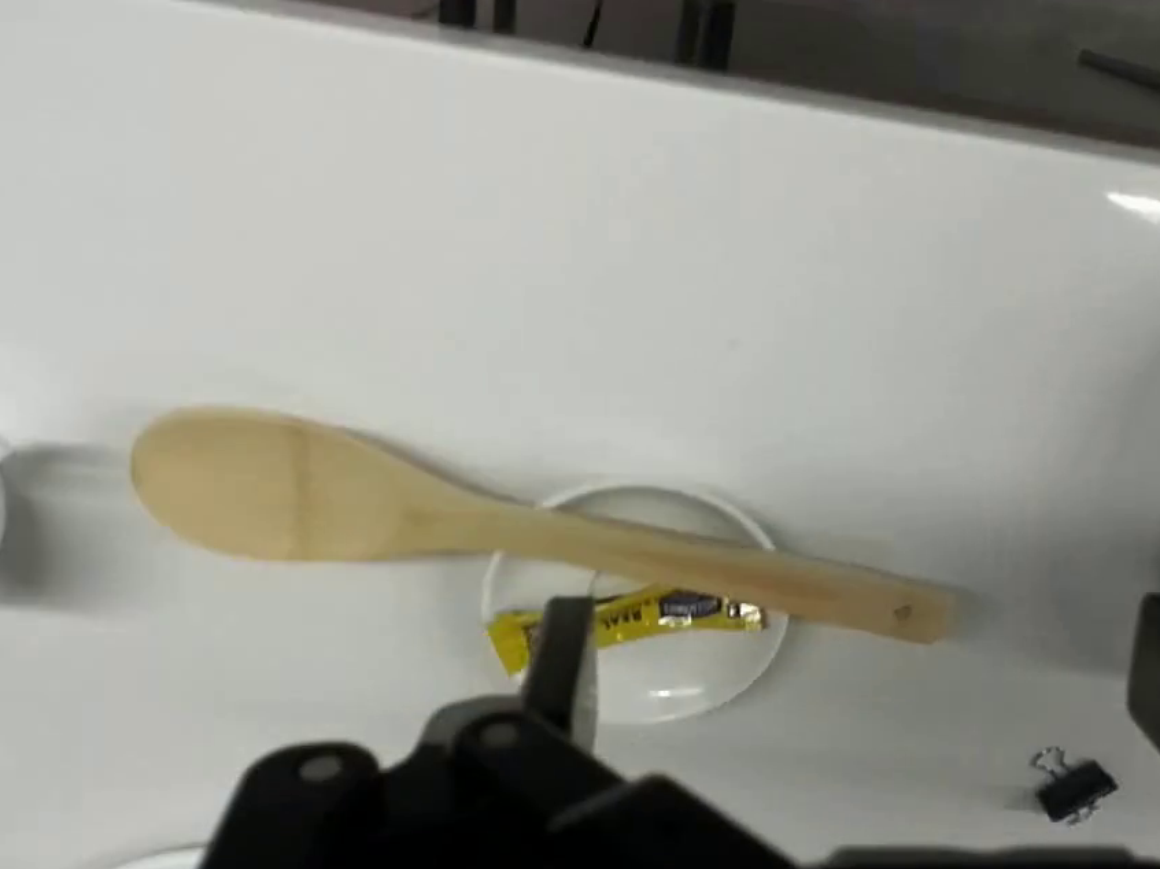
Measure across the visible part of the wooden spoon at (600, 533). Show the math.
Physical size ≈ 27.6 cm
Opposite edges: (131, 466), (894, 575)
Size in pixels = √((894 - 131)² + (575 - 466)²) = 771 px
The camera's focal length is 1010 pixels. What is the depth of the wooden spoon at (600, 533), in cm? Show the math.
Depth = focal length · physical size / size in pixels = 1010 · 27.6 / 771 = 36.2 cm
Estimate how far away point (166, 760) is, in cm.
45.2
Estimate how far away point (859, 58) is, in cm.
110.2
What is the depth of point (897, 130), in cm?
32.4
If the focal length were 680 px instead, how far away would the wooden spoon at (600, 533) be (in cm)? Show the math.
Depth = focal length · physical size / size in pixels = 680 · 27.6 / 771 = 24.3 cm
